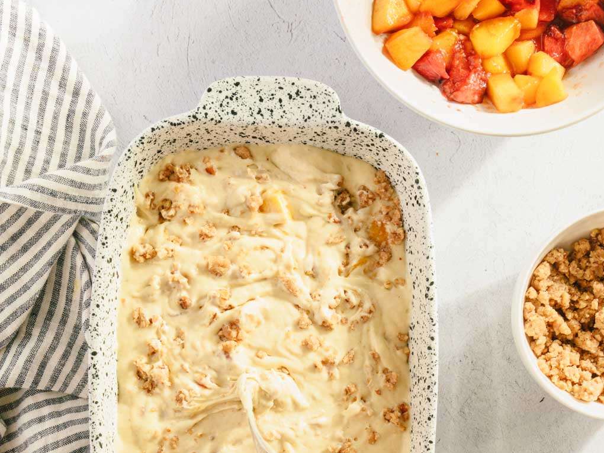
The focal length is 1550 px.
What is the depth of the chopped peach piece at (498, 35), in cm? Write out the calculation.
Edge pixels: (470, 42), (521, 27)
Real size ≈ 3.0 cm
Apparent size = sqrt((521 - 470)^2 + (42 - 27)^2) = 53 px
Depth = focal length * real size / apparent size = 1550 * 3.0 / 53 = 87.7 cm
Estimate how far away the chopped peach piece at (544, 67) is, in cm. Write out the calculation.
Edge pixels: (527, 69), (565, 69)
Real size ≈ 2.2 cm
Apparent size = 565 - 527 = 38 px
Depth = focal length * real size / apparent size = 1550 * 2.2 / 38 = 89.7 cm
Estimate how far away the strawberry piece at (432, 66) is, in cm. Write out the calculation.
Edge pixels: (431, 48), (431, 82)
Real size ≈ 2.0 cm
Apparent size = 82 - 48 = 34 px
Depth = focal length * real size / apparent size = 1550 * 2.0 / 34 = 91.2 cm
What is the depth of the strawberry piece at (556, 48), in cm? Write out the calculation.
Edge pixels: (554, 24), (564, 67)
Real size ≈ 2.6 cm
Apparent size = sqrt((564 - 554)^2 + (67 - 24)^2) = 44 px
Depth = focal length * real size / apparent size = 1550 * 2.6 / 44 = 91.6 cm
